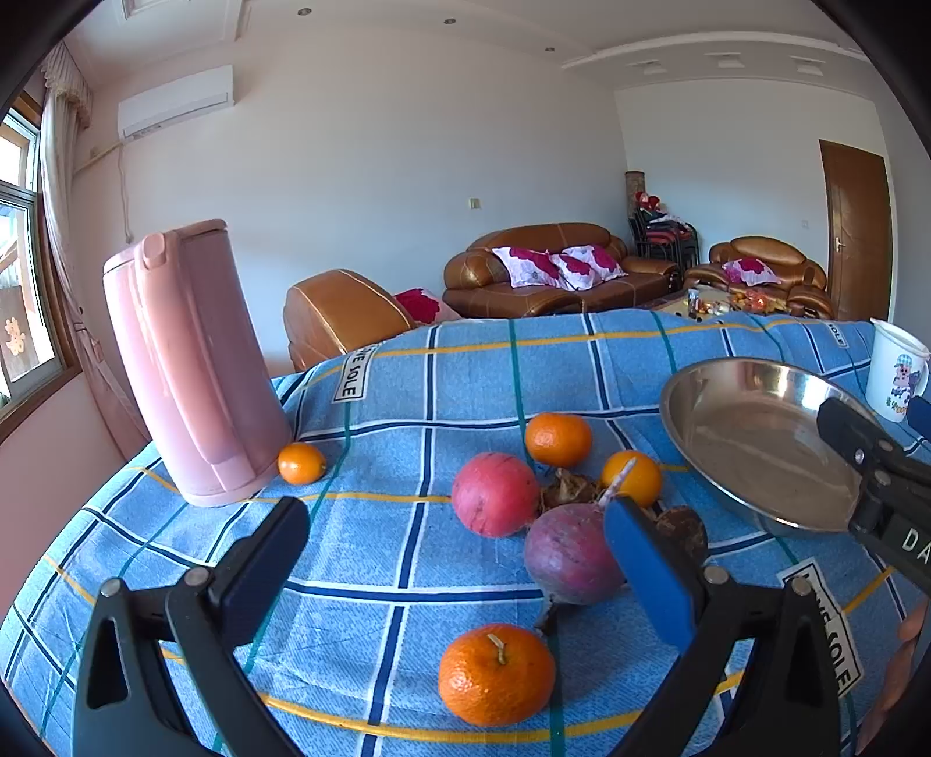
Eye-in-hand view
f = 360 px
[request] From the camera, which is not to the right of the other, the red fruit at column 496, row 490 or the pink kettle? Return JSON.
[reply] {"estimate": "the pink kettle"}
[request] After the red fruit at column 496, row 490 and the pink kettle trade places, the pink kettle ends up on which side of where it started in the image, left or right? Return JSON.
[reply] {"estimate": "right"}
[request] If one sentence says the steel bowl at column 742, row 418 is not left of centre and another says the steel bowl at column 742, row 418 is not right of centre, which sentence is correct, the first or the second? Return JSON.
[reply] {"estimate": "the first"}
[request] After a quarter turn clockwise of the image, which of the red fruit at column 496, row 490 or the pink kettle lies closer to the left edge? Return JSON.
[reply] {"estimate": "the red fruit"}
